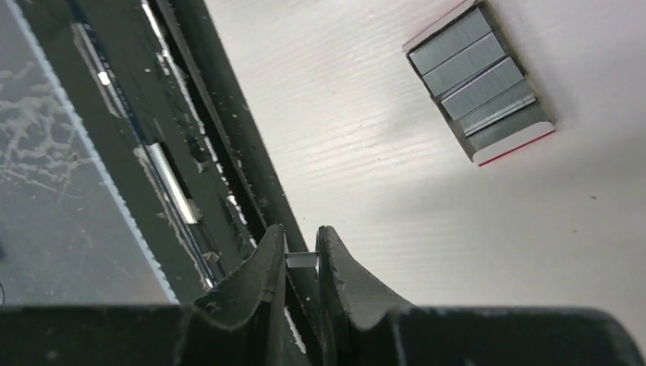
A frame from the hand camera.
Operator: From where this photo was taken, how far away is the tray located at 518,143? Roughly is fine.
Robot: I'd estimate 8 inches.
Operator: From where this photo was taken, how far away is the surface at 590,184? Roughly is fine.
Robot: I'd estimate 8 inches.
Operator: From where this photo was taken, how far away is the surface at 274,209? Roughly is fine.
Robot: I'd estimate 11 inches.
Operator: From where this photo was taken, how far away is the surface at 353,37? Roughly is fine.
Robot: I'd estimate 8 inches.
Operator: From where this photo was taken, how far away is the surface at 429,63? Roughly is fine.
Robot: I'd estimate 8 inches.
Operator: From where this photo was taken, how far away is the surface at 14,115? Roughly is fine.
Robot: I'd estimate 14 inches.
